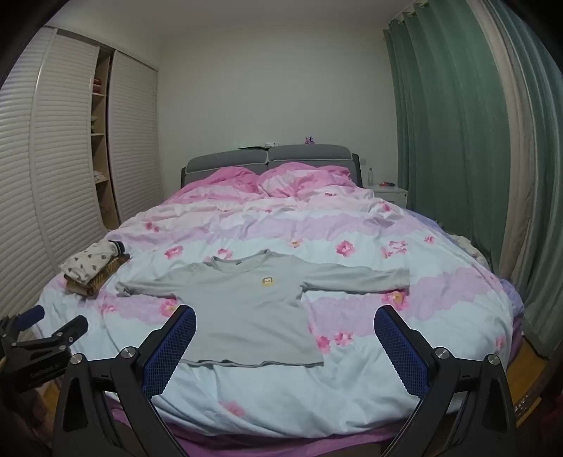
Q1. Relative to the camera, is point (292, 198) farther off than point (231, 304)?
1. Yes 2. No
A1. 1

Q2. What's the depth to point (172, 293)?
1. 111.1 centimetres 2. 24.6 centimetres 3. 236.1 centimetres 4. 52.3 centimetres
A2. 4

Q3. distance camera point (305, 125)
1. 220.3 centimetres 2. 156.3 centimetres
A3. 1

